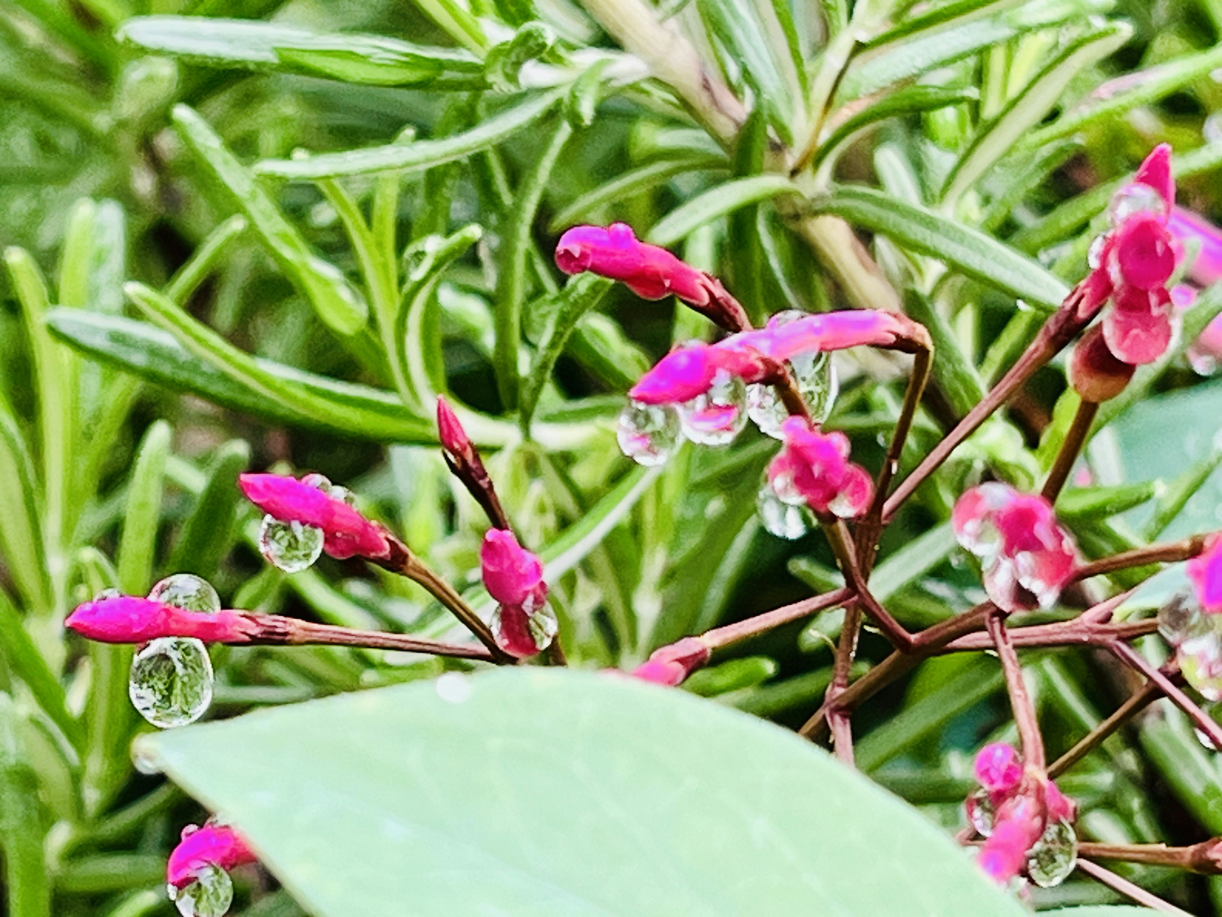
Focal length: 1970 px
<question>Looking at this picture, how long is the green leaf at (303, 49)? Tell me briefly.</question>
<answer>2.1 cm end to end.</answer>
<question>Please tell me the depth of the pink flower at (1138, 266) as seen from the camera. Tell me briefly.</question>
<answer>Approximately 8.5 cm.</answer>
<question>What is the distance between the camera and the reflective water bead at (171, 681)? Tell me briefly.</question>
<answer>About 9.6 cm from the camera.</answer>
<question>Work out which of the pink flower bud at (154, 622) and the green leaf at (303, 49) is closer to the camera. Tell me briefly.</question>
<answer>The pink flower bud is nearer the lens.</answer>
